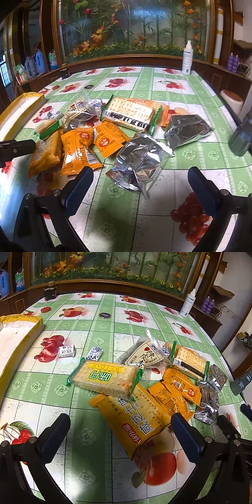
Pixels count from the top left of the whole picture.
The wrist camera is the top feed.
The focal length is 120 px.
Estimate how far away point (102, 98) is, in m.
0.319
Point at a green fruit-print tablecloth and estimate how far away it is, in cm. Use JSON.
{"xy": [185, 155], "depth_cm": 18.2}
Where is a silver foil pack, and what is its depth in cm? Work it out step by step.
Pixel: (139, 161)
Edges: (119, 151), (158, 175)
Apparent size = √((158 − 119)² + (175 − 151)²) = 46 px
Actual size ≈ 6.1 cm
Distance from the camera = focal length × actual size ÷ apparent size = 120 × 6.1 ÷ 46 = 15.9 cm
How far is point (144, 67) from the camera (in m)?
0.553
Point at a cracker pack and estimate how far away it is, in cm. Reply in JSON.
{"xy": [131, 113], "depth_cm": 21.0}
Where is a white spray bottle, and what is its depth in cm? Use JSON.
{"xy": [187, 58], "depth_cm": 43.1}
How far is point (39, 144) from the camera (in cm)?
16.7
